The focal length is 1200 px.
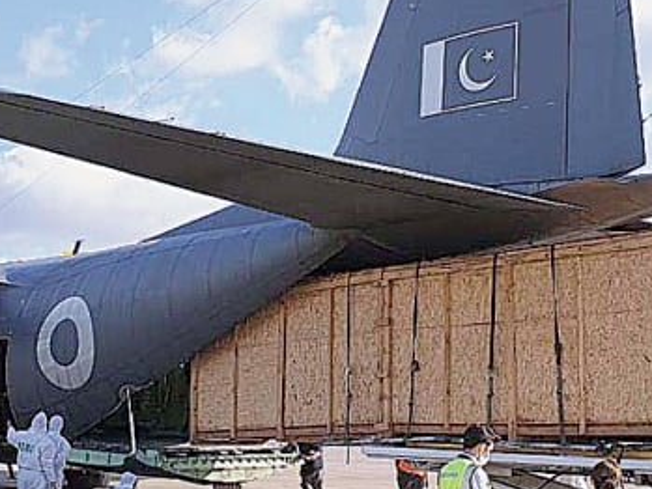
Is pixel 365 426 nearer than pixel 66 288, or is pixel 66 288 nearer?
pixel 365 426

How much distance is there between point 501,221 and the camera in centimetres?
1172

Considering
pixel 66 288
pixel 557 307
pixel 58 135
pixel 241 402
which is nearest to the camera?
pixel 58 135

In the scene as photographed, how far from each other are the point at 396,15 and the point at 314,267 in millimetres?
3024

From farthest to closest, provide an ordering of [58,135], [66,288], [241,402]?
[66,288] > [241,402] > [58,135]

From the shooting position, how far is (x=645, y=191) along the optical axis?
35.4 feet

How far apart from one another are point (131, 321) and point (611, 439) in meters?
6.42

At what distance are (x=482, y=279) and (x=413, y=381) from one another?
1313 mm

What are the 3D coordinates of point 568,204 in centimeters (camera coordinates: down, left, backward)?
(-38, -230, -1145)

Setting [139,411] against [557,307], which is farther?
[139,411]

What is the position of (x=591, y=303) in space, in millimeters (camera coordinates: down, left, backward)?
(541, -2432, -11061)

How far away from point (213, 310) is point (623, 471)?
5202 mm

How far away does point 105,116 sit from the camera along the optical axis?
9.39 metres

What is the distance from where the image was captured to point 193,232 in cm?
1538

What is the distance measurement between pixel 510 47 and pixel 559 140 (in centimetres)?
125

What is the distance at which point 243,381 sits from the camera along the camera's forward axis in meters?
14.0

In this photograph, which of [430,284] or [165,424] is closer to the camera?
[430,284]

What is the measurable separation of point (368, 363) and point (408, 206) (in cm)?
215

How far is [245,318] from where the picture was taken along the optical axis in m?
13.9

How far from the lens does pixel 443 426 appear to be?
12.1m

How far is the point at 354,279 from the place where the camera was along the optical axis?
13007 mm

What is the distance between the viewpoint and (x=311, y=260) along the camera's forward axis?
13.0 m

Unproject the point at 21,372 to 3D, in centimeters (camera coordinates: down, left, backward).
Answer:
(180, 428, -1675)
